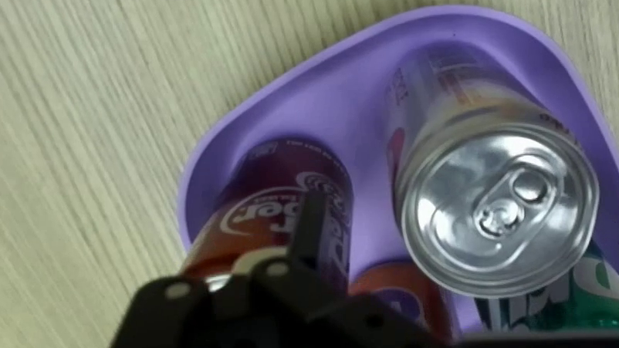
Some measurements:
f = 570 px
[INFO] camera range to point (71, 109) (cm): 26.5
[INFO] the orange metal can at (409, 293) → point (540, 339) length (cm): 16.4
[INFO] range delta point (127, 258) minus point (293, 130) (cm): 4.1
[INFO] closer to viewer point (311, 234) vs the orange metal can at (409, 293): point (311, 234)
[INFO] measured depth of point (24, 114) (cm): 26.7
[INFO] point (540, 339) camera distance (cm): 9.5
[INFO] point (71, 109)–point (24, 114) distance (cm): 2.1
